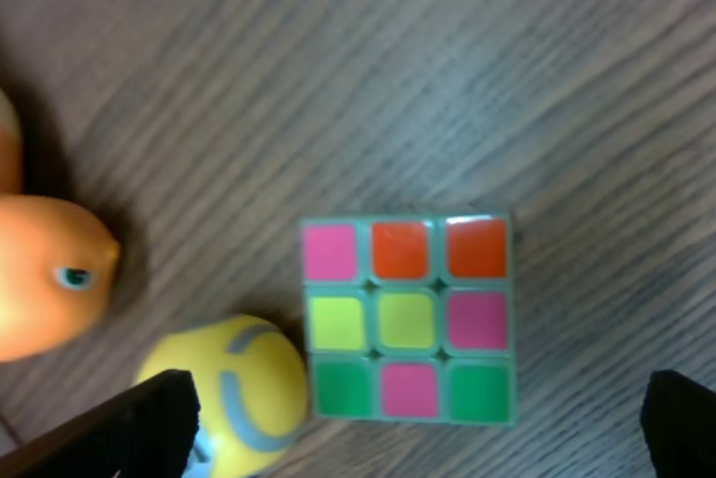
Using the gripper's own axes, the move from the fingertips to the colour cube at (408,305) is 1 mm to the left, 1 mm up and 31 mm forward.
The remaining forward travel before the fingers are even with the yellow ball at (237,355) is 47 mm.
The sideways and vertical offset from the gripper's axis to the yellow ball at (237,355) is 56 mm to the left and 29 mm down.
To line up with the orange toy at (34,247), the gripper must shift left.
